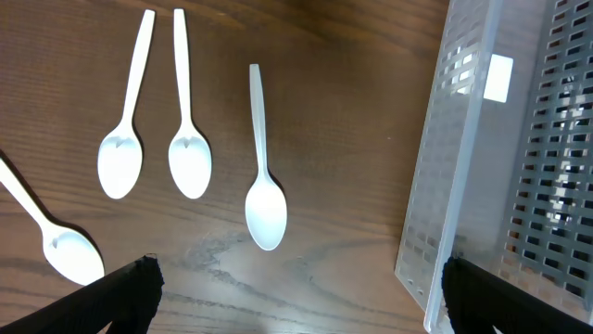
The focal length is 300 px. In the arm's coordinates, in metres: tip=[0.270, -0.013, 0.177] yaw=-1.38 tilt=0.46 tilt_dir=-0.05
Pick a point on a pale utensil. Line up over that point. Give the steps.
Pale utensil: pixel (120, 149)
Going straight down, the gripper lands at: (274, 201)
Error right in the picture ≈ -0.137 m
Error up in the picture ≈ 0.046 m
Picture right, in the arm's axes = (cos(yaw), sin(yaw)) = (cos(-1.38), sin(-1.38)) = (0.190, -0.982)
Picture up, in the arm's axes = (-sin(yaw), cos(yaw)) = (0.982, 0.190)
Move = error right × picture right + error up × picture up = -0.137 × (0.190, -0.982) + 0.046 × (0.982, 0.190) = (0.019, 0.143) m
Target = tip + move = (0.270, -0.013) + (0.019, 0.143) = (0.289, 0.130) m
Length of the move = √(0.019² + 0.143²) = 0.144 m
Already lined up (within 0.02 m)? 0.144 ≥ 0.02, so no
